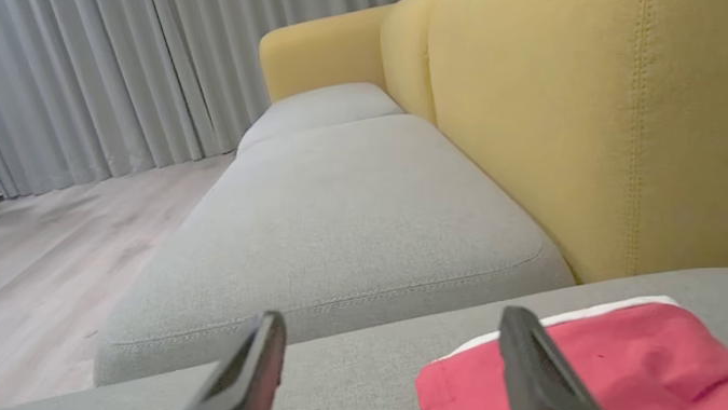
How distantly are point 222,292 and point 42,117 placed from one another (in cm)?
361.8

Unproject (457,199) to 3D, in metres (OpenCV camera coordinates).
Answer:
(0.128, -0.007, 0.733)

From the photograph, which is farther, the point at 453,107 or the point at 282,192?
the point at 453,107

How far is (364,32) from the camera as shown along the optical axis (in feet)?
8.805

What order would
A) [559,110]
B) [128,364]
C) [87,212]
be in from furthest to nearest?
[87,212] > [559,110] > [128,364]

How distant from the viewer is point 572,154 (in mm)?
598

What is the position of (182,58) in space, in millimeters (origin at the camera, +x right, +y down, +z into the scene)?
(-1143, -910, 3556)

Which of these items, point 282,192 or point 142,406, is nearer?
point 142,406

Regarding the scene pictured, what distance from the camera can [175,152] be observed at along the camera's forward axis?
3.695 meters

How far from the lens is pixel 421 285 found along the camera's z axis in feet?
1.836

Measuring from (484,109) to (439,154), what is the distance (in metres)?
0.111

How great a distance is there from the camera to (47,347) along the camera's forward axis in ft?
4.482

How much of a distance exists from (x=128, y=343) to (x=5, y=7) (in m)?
3.681

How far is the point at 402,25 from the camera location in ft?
6.223

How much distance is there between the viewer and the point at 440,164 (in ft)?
3.017

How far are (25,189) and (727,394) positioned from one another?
4249mm

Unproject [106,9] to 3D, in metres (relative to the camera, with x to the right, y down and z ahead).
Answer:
(-1.564, -1.176, 3.452)

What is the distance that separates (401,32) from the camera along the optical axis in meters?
1.894

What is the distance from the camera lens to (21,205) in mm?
3390

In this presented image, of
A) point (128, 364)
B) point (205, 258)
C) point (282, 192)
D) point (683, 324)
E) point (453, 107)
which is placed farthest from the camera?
point (453, 107)

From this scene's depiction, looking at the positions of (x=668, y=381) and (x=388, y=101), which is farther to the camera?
(x=388, y=101)

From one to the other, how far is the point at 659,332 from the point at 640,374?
0.124 ft

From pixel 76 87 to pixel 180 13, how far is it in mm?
831
